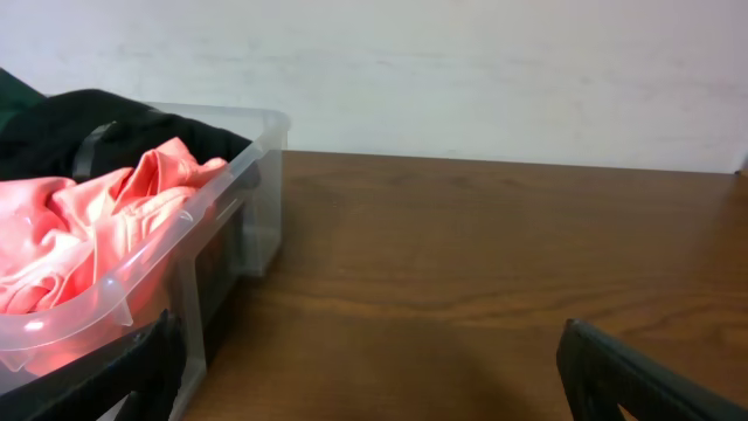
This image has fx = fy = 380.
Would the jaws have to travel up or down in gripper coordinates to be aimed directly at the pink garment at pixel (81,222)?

down

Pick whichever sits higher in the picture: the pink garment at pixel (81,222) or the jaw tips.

the pink garment at pixel (81,222)

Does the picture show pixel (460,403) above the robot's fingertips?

no

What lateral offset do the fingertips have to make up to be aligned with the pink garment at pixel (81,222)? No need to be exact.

left: 18 cm

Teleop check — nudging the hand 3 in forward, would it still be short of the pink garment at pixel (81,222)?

yes

